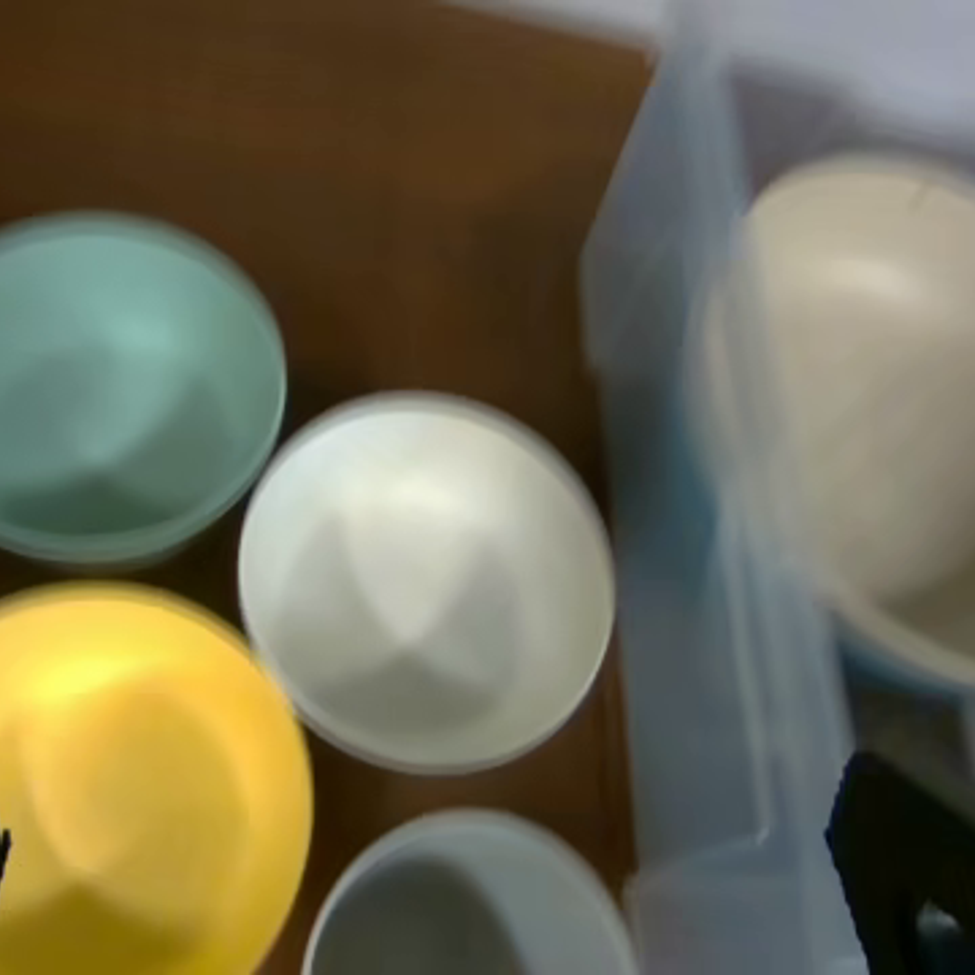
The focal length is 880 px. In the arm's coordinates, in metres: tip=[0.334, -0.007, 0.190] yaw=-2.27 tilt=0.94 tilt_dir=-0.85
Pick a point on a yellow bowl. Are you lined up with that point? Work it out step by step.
Yellow bowl: pixel (93, 686)
Spot straight below the gripper: (298, 877)
Error right in the image ≈ -0.066 m
Error up in the image ≈ 0.055 m
Image right, in the arm's axes = (cos(yaw), sin(yaw)) = (cos(-2.27), sin(-2.27)) = (-0.644, -0.765)
Image up, in the arm's axes = (-sin(yaw), cos(yaw)) = (0.765, -0.644)
Move = error right · image right + error up · image up = -0.066 · (-0.644, -0.765) + 0.055 · (0.765, -0.644) = (0.085, 0.015) m
New position = tip + move = (0.334, -0.007) + (0.085, 0.015) = (0.419, 0.008) m
Length of the move = √(0.085² + 0.015²) = 0.086 m
Lined up (within 0.02 m)? 0.086 ≥ 0.02, so no
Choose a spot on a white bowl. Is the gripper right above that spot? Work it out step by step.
White bowl: pixel (426, 572)
Spot straight below the gripper: (298, 877)
Error right in the image ≈ 0.042 m
Error up in the image ≈ 0.106 m
Image right, in the arm's axes = (cos(yaw), sin(yaw)) = (cos(-2.27), sin(-2.27)) = (-0.644, -0.765)
Image up, in the arm's axes = (-sin(yaw), cos(yaw)) = (0.765, -0.644)
Move = error right · image right + error up · image up = 0.042 · (-0.644, -0.765) + 0.106 · (0.765, -0.644) = (0.054, -0.100) m
New position = tip + move = (0.334, -0.007) + (0.054, -0.100) = (0.388, -0.107) m
Length of the move = √(0.054² + (-0.100)²) = 0.114 m
Lined up (within 0.02 m)? 0.114 ≥ 0.02, so no
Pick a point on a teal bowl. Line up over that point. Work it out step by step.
Teal bowl: pixel (88, 348)
Spot straight below the gripper: (298, 877)
Error right in the image ≈ -0.091 m
Error up in the image ≈ 0.184 m
Image right, in the arm's axes = (cos(yaw), sin(yaw)) = (cos(-2.27), sin(-2.27)) = (-0.644, -0.765)
Image up, in the arm's axes = (-sin(yaw), cos(yaw)) = (0.765, -0.644)
Move = error right · image right + error up · image up = -0.091 · (-0.644, -0.765) + 0.184 · (0.765, -0.644) = (0.199, -0.049) m
New position = tip + move = (0.334, -0.007) + (0.199, -0.049) = (0.533, -0.056) m
Length of the move = √(0.199² + (-0.049)²) = 0.205 m
Lined up before moving (within 0.02 m)? 0.205 ≥ 0.02, so no
